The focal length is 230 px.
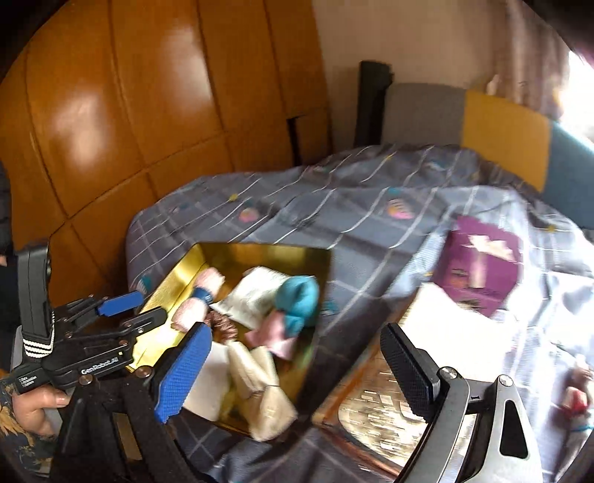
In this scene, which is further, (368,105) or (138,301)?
(368,105)

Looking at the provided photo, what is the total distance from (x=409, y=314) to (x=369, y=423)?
8.2 cm

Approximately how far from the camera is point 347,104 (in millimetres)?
1157

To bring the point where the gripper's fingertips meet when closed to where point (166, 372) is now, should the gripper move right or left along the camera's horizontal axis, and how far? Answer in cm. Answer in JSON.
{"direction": "left", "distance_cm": 4.9}

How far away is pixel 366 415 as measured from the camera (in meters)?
0.125

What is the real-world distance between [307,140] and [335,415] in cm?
136.3

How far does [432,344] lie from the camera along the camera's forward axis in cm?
11.6

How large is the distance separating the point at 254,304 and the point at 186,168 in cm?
81.2

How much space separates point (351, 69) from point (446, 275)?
1.379 m

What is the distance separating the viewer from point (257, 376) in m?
0.192

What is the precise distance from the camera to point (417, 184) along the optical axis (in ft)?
1.777

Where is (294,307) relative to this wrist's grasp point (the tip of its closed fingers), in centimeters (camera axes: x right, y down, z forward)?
(-0.2, 2.0, 13.8)

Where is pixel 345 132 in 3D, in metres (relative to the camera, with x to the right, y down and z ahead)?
(0.324, -0.827, 1.299)

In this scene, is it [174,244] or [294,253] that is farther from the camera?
[174,244]

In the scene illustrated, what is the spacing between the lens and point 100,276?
702 mm

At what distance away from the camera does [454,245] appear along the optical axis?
202 millimetres

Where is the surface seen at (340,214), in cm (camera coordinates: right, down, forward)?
(10.3, -10.2, 50.0)

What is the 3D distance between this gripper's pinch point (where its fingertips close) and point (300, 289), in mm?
139

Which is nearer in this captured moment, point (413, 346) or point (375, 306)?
point (413, 346)

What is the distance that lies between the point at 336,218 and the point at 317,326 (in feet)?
0.988

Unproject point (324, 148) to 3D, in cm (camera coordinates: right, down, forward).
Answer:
(19.1, -72.8, 135.6)

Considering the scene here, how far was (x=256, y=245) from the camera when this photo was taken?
1.279 ft

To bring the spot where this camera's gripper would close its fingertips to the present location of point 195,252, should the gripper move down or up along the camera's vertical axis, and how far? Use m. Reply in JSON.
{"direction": "up", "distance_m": 0.051}

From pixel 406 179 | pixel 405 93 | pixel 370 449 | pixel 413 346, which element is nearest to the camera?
pixel 413 346

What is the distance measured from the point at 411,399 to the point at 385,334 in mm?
37

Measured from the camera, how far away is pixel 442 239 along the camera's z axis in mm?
392

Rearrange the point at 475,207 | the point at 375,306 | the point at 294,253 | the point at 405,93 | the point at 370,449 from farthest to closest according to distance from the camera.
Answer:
the point at 405,93, the point at 475,207, the point at 294,253, the point at 375,306, the point at 370,449
